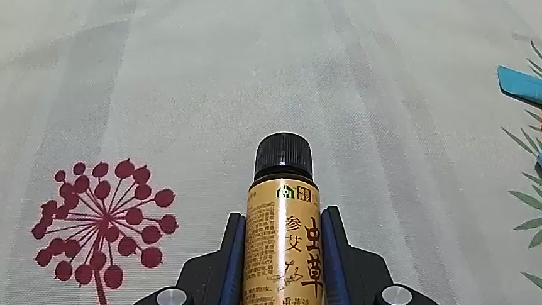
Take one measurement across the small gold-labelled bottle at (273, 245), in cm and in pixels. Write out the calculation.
Real size ~ 2.1 cm
Edges: (244, 245), (320, 245)
Size in pixels = 320 - 244 = 76 px
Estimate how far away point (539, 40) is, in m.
0.242
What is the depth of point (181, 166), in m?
0.144
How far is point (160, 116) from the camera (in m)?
0.159
